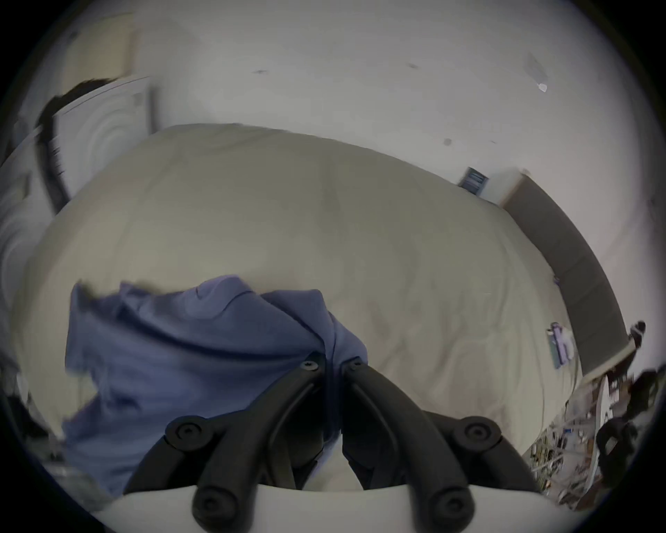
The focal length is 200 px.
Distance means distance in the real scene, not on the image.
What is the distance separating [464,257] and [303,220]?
1.332 ft

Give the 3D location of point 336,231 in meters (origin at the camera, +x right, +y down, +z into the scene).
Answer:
(0.007, -0.066, 0.361)

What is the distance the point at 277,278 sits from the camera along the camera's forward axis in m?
0.268

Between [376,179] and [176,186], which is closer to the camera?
[176,186]

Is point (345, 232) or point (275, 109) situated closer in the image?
point (345, 232)

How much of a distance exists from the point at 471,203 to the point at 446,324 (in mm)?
806

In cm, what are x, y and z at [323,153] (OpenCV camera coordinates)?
(-3.4, -41.5, 64.4)

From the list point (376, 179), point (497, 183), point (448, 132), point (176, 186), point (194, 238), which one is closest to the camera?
point (194, 238)

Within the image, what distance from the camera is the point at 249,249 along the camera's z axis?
0.287 meters

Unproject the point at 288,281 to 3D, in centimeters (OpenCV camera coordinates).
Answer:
(-6.3, 2.0, 27.0)

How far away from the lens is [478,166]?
84.6 cm

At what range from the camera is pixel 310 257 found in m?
0.306

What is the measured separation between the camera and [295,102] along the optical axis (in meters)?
0.664

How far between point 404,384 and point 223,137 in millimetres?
940

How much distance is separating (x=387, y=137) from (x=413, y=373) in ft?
3.165

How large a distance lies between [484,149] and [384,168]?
0.715m

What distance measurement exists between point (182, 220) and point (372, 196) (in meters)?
0.444

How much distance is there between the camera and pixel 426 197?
61.7cm

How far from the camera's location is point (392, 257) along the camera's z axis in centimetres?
35.5

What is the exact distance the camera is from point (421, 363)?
23.7 centimetres

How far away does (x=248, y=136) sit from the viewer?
639mm

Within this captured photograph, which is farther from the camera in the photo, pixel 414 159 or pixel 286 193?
pixel 414 159

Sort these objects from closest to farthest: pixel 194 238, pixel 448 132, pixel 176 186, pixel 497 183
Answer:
1. pixel 194 238
2. pixel 176 186
3. pixel 448 132
4. pixel 497 183
